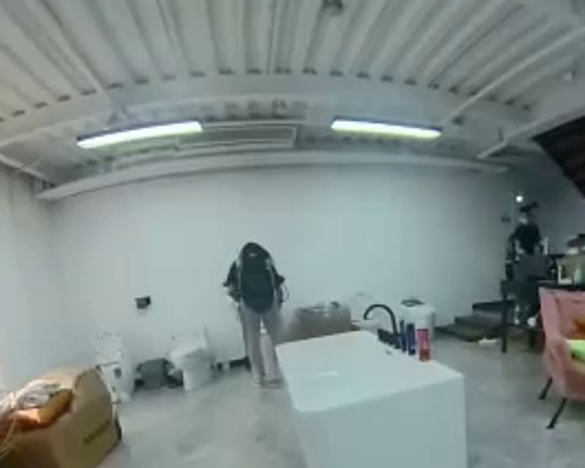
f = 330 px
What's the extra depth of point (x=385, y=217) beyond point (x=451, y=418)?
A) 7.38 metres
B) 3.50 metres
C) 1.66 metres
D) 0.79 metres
B)
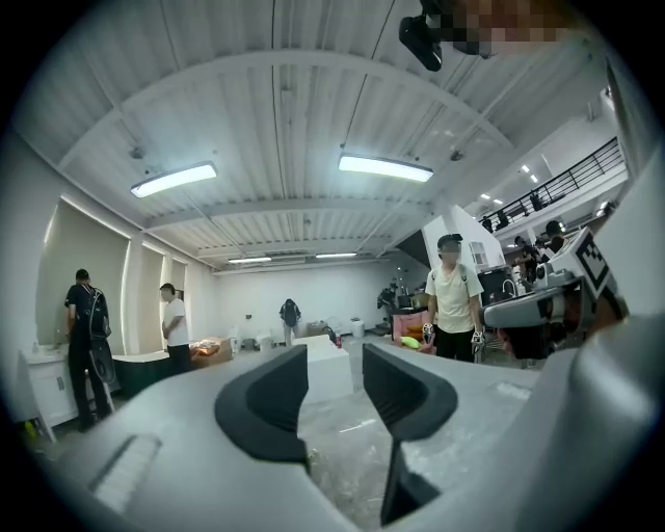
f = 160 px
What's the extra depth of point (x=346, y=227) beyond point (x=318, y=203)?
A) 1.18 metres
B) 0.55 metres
A)
